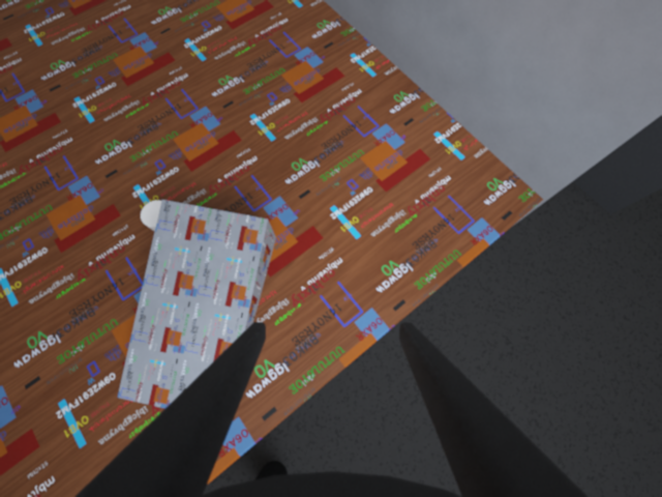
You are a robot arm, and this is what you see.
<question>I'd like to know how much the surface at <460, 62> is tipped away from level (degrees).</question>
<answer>~90 deg.</answer>
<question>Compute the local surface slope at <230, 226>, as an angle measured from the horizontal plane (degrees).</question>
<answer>~15 deg.</answer>
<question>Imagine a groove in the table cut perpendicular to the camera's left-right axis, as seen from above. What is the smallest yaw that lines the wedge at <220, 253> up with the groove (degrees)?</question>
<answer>~11 deg.</answer>
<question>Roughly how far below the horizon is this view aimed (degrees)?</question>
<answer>~71 deg.</answer>
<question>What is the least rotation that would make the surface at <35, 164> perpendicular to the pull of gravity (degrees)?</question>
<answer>~0 deg.</answer>
